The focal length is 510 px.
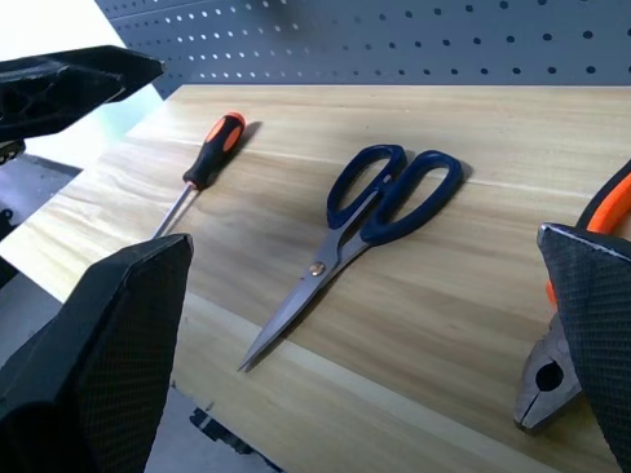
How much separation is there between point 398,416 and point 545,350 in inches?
2.78

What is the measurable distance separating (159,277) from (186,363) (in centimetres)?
25.1

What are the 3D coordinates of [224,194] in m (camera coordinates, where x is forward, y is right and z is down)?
(0.437, -0.078, -0.036)

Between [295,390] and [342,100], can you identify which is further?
[342,100]

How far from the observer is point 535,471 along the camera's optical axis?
0.194m

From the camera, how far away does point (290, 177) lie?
0.407 m

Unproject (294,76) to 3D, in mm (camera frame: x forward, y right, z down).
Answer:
(527, -23, -168)

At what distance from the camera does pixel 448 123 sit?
361 mm

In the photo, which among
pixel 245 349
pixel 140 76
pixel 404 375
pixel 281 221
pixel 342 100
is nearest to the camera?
pixel 140 76

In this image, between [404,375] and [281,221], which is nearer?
[404,375]

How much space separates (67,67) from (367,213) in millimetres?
208

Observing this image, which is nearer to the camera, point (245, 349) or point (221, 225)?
point (245, 349)

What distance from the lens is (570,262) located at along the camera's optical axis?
0.304ft

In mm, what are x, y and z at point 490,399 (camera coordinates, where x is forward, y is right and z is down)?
(220, 75, 70)

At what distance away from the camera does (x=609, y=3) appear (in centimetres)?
29.4

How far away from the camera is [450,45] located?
384 millimetres

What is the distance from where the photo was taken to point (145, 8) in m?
0.595

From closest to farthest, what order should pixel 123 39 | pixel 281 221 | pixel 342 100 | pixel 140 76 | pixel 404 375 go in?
pixel 140 76 < pixel 404 375 < pixel 281 221 < pixel 342 100 < pixel 123 39

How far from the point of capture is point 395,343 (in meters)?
0.261

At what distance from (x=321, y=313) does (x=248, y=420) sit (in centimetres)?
7.0

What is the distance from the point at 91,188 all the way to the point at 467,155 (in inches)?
16.79

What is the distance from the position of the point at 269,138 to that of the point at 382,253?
201mm

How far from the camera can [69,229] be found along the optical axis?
0.525 meters
